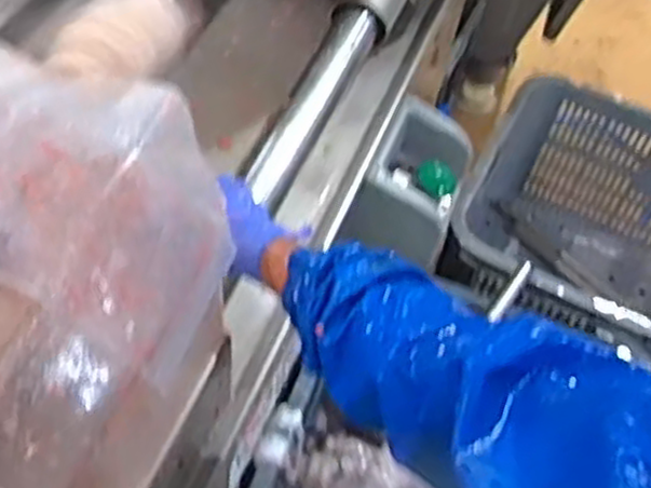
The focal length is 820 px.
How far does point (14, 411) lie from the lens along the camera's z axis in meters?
0.391

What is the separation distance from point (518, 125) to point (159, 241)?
2.562ft

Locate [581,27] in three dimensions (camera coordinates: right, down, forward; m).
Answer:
(0.616, -0.524, 1.969)

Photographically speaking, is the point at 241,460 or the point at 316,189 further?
the point at 316,189

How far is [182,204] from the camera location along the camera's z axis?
481 mm

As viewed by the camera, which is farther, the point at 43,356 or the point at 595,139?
the point at 595,139

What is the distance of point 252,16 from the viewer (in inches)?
36.70

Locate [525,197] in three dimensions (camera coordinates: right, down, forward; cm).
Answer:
(28.9, -7.0, 120.4)

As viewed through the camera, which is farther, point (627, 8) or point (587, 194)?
point (627, 8)

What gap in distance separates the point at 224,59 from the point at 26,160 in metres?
0.493

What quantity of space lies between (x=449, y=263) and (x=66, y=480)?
58.8 centimetres

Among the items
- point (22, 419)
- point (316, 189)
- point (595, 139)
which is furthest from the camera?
point (595, 139)

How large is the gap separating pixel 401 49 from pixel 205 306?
50.0cm

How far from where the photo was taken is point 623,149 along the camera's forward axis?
3.644 ft

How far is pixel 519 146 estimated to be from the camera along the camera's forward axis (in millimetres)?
1154

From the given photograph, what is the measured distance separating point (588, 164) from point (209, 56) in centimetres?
55.4

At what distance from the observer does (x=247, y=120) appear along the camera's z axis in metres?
0.830

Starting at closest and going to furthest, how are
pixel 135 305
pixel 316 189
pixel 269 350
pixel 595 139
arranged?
pixel 135 305 → pixel 269 350 → pixel 316 189 → pixel 595 139

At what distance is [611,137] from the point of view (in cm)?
109.5

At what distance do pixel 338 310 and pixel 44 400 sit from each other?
0.619 feet

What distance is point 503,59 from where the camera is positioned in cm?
176.0

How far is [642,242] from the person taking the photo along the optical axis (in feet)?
3.901

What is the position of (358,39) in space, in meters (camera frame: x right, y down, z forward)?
(0.033, -0.202, 0.795)
